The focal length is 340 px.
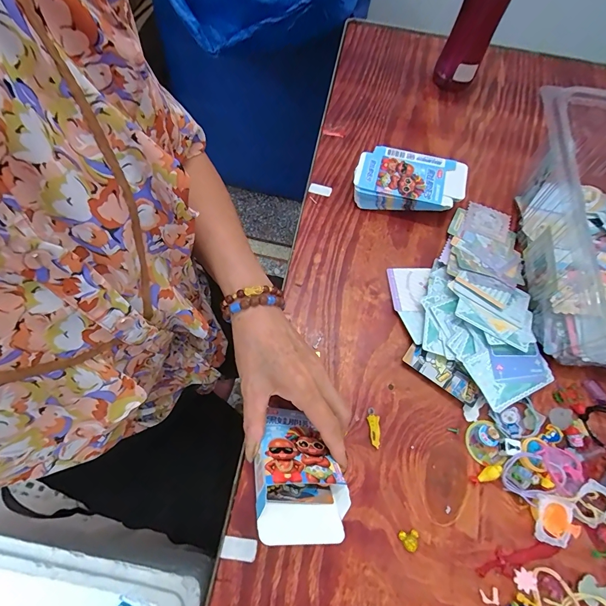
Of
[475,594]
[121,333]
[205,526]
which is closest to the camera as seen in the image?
[121,333]

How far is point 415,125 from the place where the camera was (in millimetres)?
566

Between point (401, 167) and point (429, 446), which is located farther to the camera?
point (401, 167)

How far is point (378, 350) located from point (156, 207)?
0.28 metres

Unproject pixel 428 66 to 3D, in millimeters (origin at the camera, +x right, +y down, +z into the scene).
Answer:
(229, -433, 621)

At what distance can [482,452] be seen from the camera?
14.06 inches

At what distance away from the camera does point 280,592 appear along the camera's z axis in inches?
11.91

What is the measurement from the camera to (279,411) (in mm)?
335

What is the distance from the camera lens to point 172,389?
0.39 metres

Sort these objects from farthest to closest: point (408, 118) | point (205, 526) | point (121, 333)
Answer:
1. point (408, 118)
2. point (205, 526)
3. point (121, 333)

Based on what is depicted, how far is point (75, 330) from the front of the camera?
0.732 feet

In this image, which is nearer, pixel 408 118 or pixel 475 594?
pixel 475 594

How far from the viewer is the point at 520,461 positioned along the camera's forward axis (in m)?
0.35

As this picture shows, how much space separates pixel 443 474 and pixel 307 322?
8.47 inches

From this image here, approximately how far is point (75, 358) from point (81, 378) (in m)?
0.01

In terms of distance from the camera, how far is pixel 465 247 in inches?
17.70

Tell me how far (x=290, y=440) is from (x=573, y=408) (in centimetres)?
32.5

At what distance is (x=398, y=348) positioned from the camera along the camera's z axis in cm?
40.3

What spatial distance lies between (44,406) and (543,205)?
56.4cm

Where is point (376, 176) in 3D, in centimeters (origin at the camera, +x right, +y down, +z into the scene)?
(10.1, -17.5, 47.0)

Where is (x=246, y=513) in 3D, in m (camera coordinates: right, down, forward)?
(-0.054, 0.201, 0.325)

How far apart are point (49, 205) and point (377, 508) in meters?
0.36
